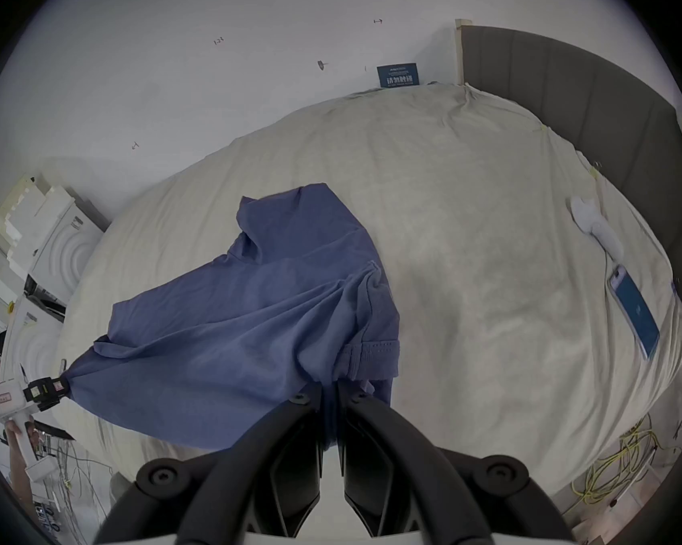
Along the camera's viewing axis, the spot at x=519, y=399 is 16 centimeters out.
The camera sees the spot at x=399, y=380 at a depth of 21 centimeters.
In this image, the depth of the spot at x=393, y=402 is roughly 20 centimeters.
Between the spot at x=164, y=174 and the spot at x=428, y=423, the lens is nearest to the spot at x=428, y=423.
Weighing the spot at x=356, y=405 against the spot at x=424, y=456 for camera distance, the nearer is the spot at x=424, y=456.
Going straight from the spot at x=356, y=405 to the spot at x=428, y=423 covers 16 centimeters.
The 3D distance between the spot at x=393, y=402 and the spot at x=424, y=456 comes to 17 centimeters.
